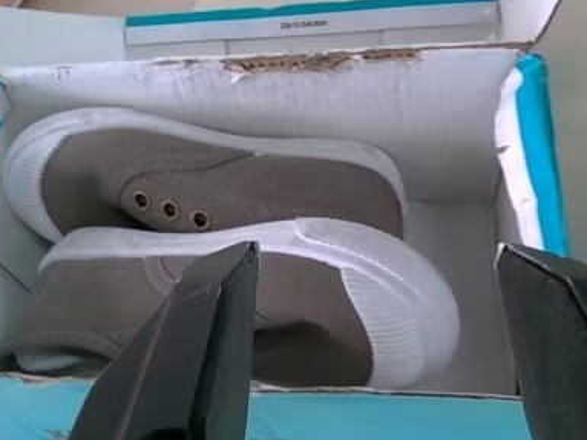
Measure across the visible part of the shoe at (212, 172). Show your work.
Physical size ≈ 15.0 cm
Edge pixels: (3, 175), (397, 170)
Size in pixels = √((397 − 3)² + (175 − 170)²) = 394 px
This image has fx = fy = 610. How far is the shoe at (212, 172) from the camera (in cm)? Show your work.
Distance from the camera = focal length × physical size ÷ size in pixels = 610 × 15.0 ÷ 394 = 23.2 cm
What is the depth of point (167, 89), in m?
0.223
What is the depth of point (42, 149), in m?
0.224
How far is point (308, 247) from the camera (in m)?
0.176
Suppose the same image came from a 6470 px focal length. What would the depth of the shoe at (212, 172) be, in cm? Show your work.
Distance from the camera = focal length × physical size ÷ size in pixels = 6470 × 15.0 ÷ 394 = 246.3 cm
